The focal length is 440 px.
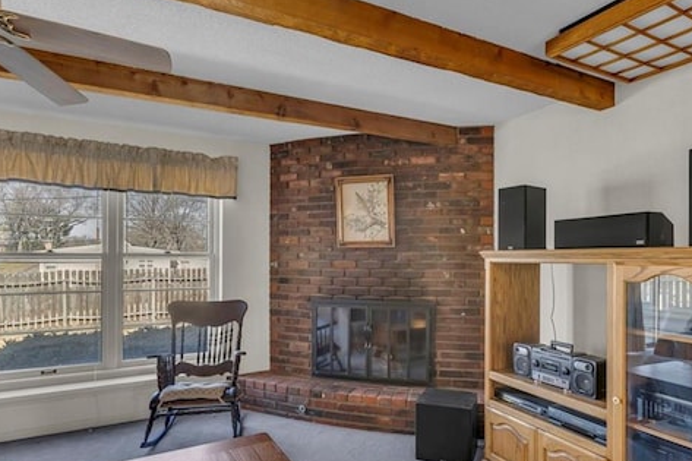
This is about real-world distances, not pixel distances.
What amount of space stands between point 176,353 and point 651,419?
3.45 m

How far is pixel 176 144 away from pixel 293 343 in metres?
2.03

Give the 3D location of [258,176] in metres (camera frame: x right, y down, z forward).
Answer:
(-0.81, -0.50, 4.20)

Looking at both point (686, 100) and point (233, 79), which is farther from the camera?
point (233, 79)

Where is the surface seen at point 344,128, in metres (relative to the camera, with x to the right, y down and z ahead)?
(0.00, -0.73, 3.22)

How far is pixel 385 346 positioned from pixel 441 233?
1.06 metres

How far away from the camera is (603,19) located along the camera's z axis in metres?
1.83

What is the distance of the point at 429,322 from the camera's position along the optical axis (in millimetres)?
3530

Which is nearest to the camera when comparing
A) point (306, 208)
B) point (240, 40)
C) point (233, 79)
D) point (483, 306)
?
point (240, 40)

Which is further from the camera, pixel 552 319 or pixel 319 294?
pixel 319 294

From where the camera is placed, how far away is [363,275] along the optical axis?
12.4ft

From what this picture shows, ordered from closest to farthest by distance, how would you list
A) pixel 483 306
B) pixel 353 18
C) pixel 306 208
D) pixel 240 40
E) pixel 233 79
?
pixel 353 18
pixel 240 40
pixel 233 79
pixel 483 306
pixel 306 208

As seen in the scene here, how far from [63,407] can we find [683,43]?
453 cm

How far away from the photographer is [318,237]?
3.97 metres

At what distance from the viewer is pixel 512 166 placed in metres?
3.33

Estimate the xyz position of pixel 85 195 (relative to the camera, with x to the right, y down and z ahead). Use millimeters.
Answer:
(-2096, -273, 3681)

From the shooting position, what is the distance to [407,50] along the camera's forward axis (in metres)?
1.96

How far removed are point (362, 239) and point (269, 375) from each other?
1502 millimetres

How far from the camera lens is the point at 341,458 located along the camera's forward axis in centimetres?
285

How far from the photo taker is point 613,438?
77.7 inches

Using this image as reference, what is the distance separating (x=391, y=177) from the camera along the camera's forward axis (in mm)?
3696

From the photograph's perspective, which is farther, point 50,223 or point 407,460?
point 50,223

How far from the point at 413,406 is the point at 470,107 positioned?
2.22 metres
